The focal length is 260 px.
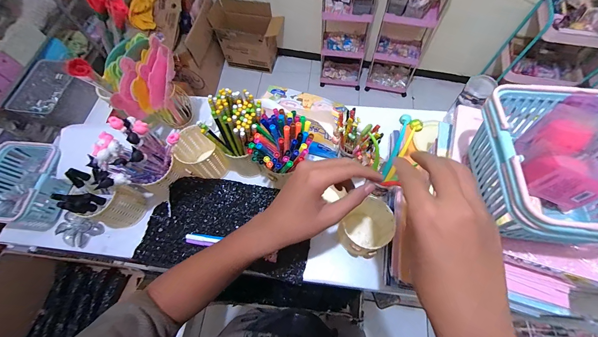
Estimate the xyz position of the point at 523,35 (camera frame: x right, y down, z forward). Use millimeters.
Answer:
(1296, -770, 1488)

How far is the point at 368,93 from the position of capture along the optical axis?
1.97m

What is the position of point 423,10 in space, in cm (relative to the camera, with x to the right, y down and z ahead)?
(67.4, -85.4, 139.5)

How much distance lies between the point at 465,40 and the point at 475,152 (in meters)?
1.79

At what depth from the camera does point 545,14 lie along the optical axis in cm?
126.2

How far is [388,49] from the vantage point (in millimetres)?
1704

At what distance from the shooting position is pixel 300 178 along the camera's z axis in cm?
30.1

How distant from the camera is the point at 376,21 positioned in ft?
5.43

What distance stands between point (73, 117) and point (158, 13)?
4.749 ft

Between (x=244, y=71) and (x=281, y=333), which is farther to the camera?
(x=244, y=71)

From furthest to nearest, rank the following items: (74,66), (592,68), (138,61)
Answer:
(592,68) → (138,61) → (74,66)

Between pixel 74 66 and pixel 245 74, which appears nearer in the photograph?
pixel 74 66

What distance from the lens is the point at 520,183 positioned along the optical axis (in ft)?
0.74

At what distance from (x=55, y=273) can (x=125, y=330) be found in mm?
642

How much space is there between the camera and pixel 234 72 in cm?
209.4

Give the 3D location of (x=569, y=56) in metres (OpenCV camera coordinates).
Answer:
(1.532, -0.634, 1.456)

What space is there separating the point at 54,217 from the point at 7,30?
3.270 ft

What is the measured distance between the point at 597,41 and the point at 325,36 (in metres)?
1.36

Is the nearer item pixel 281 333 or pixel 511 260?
pixel 511 260

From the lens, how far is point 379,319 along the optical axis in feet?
4.42

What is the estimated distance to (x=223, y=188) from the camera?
541 mm

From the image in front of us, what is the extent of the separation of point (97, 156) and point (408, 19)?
1653 millimetres

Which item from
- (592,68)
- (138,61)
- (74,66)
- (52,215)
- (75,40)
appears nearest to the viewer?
(74,66)
